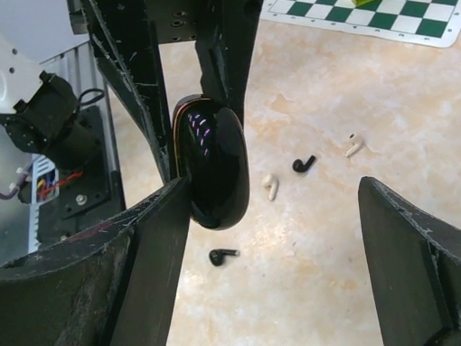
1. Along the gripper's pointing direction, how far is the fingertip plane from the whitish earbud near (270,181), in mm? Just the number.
177
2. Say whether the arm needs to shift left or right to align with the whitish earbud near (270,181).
left
